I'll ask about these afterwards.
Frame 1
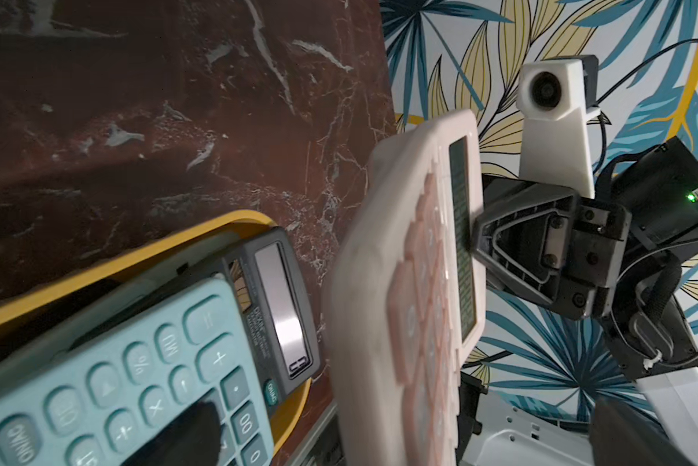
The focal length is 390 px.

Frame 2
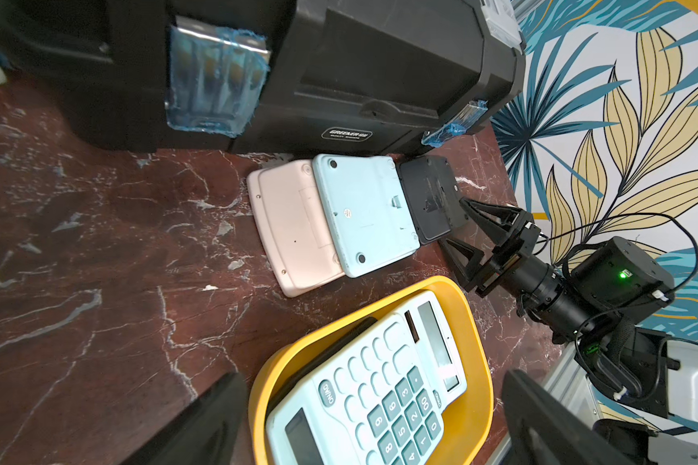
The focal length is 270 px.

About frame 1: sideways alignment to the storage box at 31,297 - 15.3 cm to the left
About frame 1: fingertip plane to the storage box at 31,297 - 6.2 cm
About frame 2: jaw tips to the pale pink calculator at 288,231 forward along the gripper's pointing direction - 16.3 cm
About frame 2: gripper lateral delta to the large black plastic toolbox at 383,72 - 0.9 cm to the right
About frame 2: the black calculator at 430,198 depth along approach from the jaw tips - 28.1 cm
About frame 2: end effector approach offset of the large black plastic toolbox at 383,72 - 17.2 cm
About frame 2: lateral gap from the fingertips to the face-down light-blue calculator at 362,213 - 1.0 cm to the left
